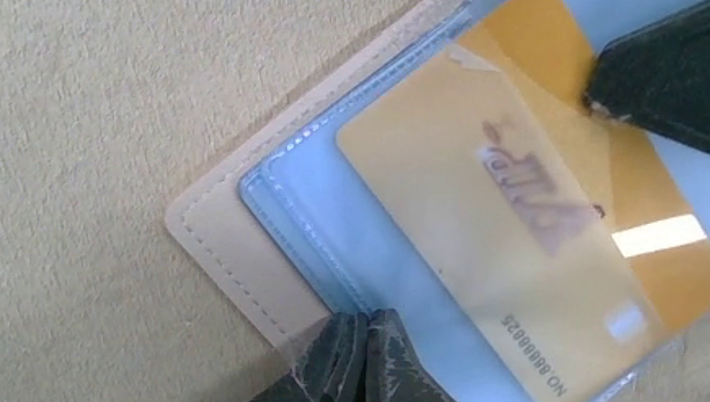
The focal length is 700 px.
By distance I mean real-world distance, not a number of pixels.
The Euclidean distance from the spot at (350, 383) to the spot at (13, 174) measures 72 mm.
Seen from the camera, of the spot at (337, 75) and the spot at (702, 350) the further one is the spot at (702, 350).
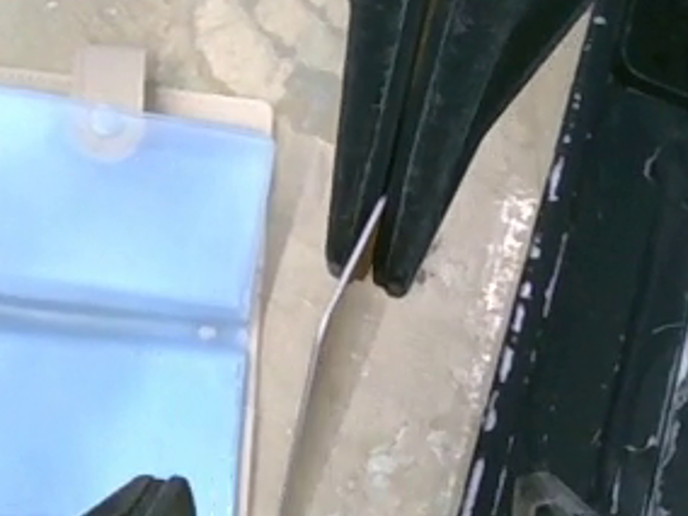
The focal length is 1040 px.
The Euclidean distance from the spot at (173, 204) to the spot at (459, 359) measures 106 mm.
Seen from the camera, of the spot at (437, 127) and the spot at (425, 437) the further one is the spot at (425, 437).
